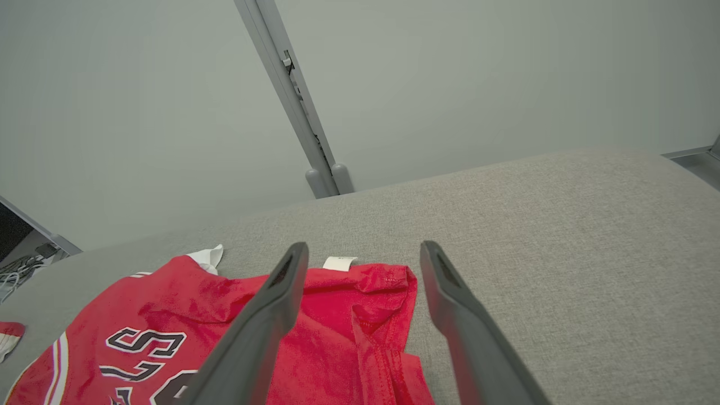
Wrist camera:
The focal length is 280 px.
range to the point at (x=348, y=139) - 65 cm
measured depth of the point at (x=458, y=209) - 31 cm
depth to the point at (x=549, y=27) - 48 cm
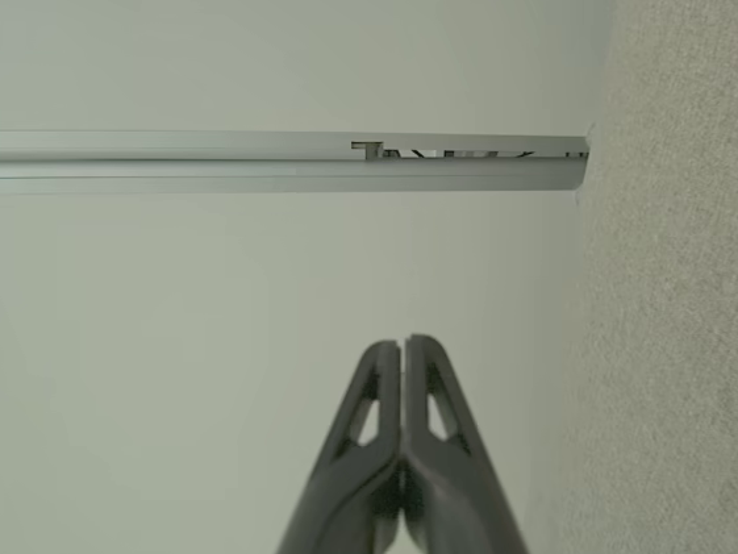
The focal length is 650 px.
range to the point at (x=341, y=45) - 66 cm
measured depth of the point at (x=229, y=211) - 73 cm
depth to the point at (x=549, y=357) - 80 cm
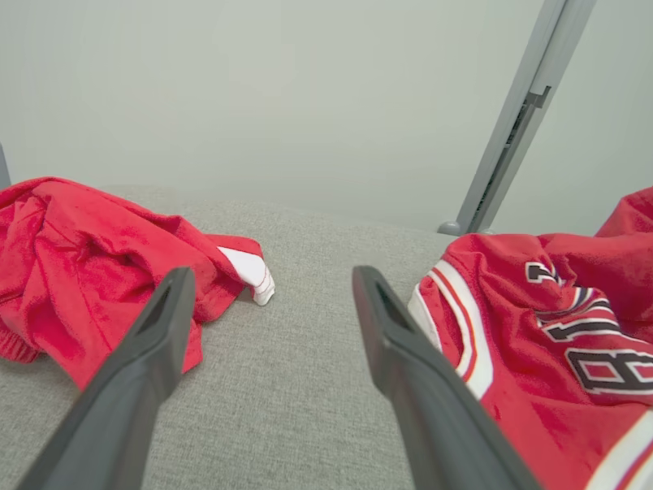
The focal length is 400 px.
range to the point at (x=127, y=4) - 62 cm
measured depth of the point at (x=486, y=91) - 67 cm
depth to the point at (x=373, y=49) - 65 cm
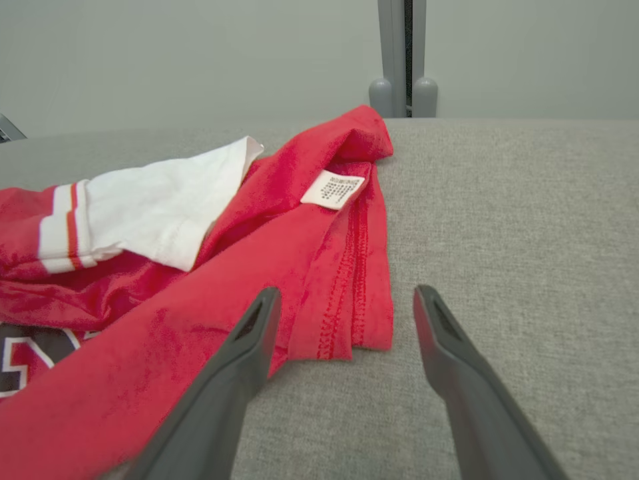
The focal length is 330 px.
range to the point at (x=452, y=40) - 47 cm
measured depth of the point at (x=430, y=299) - 10 cm
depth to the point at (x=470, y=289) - 14 cm
